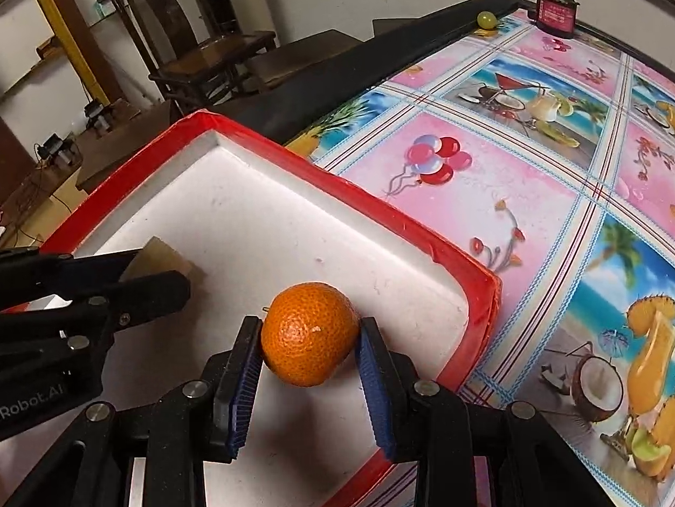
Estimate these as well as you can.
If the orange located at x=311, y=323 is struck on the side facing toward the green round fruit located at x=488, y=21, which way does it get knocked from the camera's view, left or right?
left
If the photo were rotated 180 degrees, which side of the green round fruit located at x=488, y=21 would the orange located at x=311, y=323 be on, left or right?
right
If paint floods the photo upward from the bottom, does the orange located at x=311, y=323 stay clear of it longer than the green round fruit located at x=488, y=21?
no
